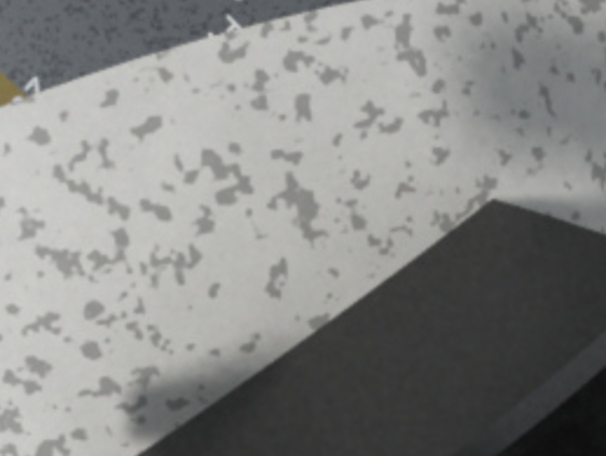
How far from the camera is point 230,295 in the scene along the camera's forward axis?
0.590ft

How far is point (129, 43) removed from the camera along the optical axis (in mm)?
162

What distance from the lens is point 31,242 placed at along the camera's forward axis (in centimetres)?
16.2

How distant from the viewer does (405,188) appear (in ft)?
0.62

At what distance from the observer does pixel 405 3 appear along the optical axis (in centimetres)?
17.9
